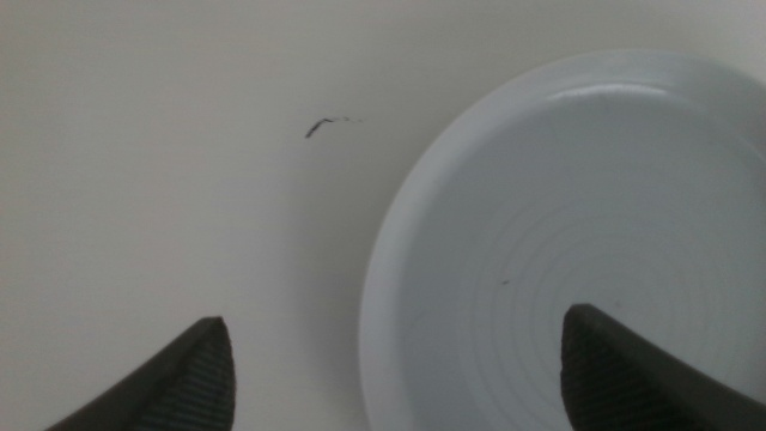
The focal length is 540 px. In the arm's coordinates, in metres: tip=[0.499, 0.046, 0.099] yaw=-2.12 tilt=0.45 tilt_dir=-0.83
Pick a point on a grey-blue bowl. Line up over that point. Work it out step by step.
Grey-blue bowl: pixel (575, 228)
Going straight down, the gripper lands at: (373, 310)
Offset right in the picture ≈ 0.075 m
Offset up in the picture ≈ 0.026 m
Picture right, in the arm's axes = (cos(yaw), sin(yaw)) = (cos(-2.12), sin(-2.12)) = (-0.522, -0.853)
Picture up, in the arm's axes = (-sin(yaw), cos(yaw)) = (0.853, -0.522)
Move = offset right × picture right + offset up × picture up = 0.075 × (-0.522, -0.853) + 0.026 × (0.853, -0.522) = (-0.017, -0.078) m
Goal = tip + move = (0.499, 0.046) + (-0.017, -0.078) = (0.482, -0.032) m
Distance to move = √((-0.017)² + (-0.078)²) = 0.080 m
Already lined up (within 0.02 m)? 0.080 ≥ 0.02, so no
